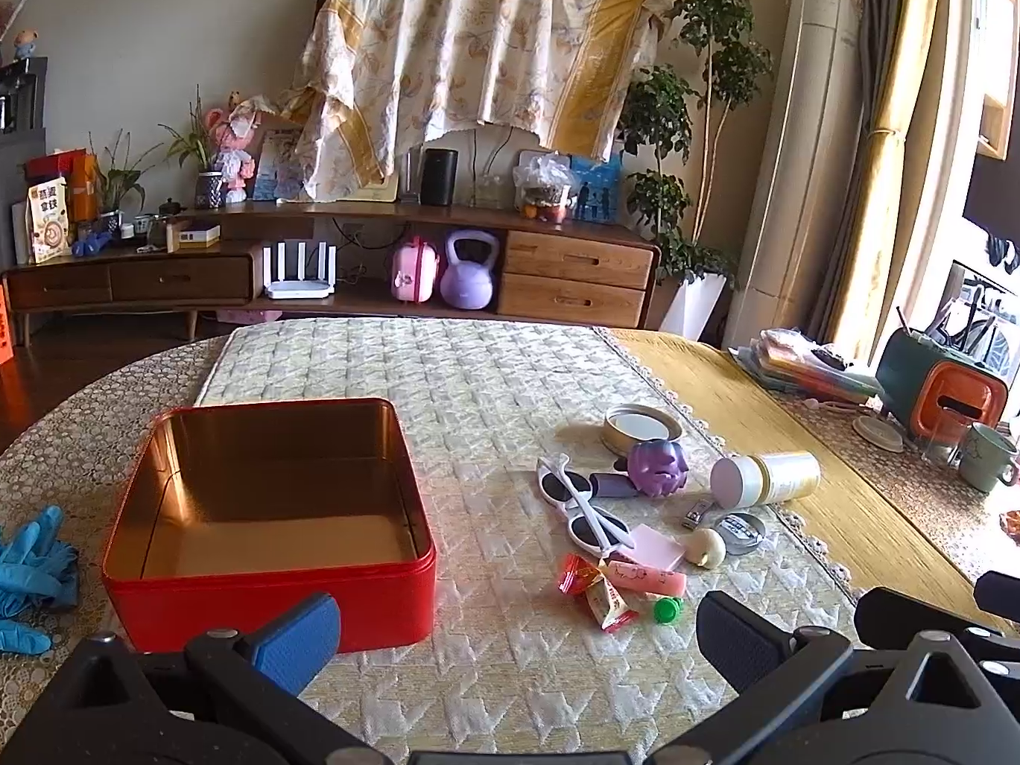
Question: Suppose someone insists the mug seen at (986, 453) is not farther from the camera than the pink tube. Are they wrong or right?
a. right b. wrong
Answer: b.

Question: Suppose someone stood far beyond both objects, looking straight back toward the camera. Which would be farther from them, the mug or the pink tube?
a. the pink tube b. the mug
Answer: a.

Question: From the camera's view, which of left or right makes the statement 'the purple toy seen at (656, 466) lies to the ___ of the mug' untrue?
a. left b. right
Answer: b.

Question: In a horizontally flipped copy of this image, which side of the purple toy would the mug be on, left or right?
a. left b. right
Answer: a.

